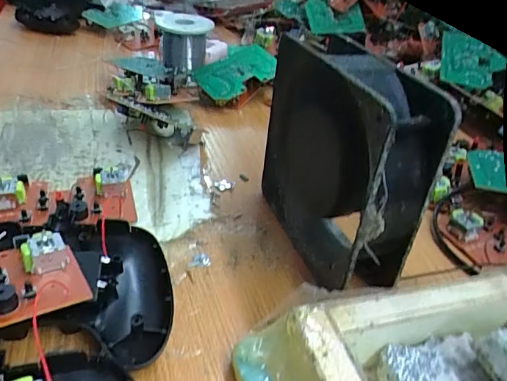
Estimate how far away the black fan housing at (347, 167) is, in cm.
26.2
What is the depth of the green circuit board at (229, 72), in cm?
46.0
